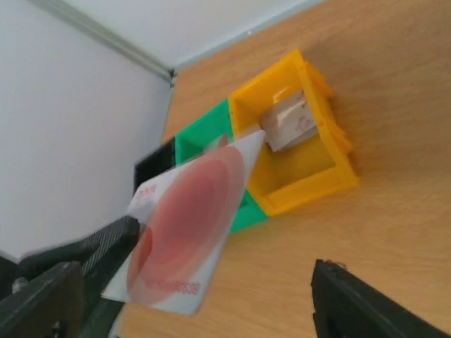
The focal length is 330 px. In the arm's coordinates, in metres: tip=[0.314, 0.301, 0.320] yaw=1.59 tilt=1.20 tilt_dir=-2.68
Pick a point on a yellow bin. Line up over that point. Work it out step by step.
Yellow bin: at (271, 184)
Spot straight below the gripper: (197, 280)
Error right in the image ≈ -0.154 m (measured in the arm's xy plane; from this camera angle, the point appears right of the landing spot)
Error up in the image ≈ 0.188 m
Image right, in the arm's axes = (cos(yaw), sin(yaw)) = (cos(1.59), sin(1.59)) = (-0.019, 1.000)
Image up, in the arm's axes = (-sin(yaw), cos(yaw)) = (-1.000, -0.019)
Move = error right × image right + error up × image up = -0.154 × (-0.019, 1.000) + 0.188 × (-1.000, -0.019) = (-0.185, -0.158) m
Target = tip + move = (0.314, 0.301) + (-0.185, -0.158) = (0.129, 0.143) m
Distance to move = √((-0.185)² + (-0.158)²) = 0.243 m
Already lined up (within 0.02 m)? 0.243 ≥ 0.02, so no
